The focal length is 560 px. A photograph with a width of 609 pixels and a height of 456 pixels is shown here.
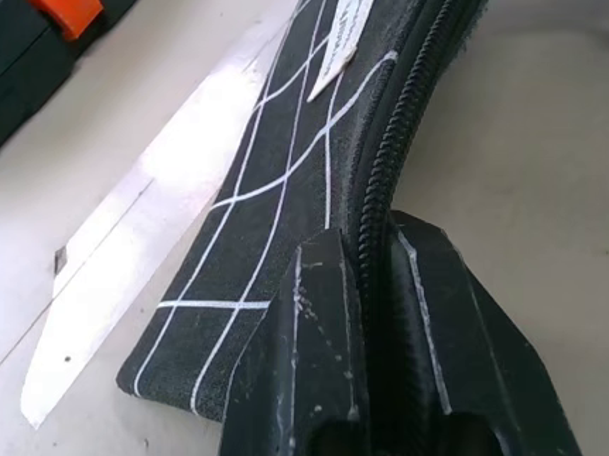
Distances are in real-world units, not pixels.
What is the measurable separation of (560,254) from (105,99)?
24.4 cm

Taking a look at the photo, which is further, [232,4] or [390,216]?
[232,4]

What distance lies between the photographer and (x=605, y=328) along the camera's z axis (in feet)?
0.40

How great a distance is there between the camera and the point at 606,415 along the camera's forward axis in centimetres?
11.2

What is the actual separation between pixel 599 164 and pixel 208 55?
194 mm

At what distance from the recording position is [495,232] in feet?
0.48

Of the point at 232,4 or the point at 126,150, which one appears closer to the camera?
the point at 126,150

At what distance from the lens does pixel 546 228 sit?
14.1 cm

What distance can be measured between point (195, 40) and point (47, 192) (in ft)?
0.36

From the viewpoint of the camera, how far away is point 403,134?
83 mm

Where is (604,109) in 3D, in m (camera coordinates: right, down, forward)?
(0.085, -0.034, 0.156)

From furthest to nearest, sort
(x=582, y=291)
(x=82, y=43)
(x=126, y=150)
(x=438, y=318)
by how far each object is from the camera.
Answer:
(x=82, y=43), (x=126, y=150), (x=582, y=291), (x=438, y=318)

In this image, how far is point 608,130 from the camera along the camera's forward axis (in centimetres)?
15.1

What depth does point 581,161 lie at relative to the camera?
149mm

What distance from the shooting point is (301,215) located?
125 millimetres

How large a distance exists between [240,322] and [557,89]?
0.12 meters

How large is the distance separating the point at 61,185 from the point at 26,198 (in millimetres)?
22

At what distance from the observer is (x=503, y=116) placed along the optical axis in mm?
170

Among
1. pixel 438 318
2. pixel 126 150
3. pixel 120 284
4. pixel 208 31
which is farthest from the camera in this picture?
pixel 208 31

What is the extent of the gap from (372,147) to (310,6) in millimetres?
143

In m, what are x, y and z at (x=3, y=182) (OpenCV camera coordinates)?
(-0.154, -0.023, 0.287)

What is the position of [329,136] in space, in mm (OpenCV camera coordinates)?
(6, -21, 127)

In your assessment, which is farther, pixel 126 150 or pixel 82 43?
pixel 82 43
